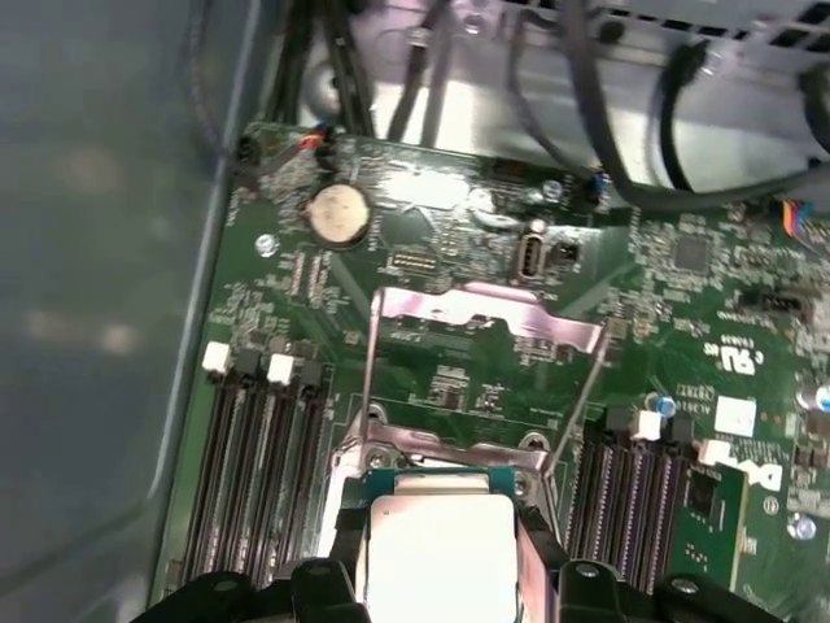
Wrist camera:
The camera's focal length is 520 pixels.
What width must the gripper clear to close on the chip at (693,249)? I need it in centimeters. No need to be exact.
Probably around 1 cm.

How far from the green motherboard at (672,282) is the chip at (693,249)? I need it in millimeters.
They're about 14 mm apart.

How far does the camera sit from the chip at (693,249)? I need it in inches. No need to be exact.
Around 7 in.

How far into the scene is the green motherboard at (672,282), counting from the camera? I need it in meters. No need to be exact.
That's 0.18 m.

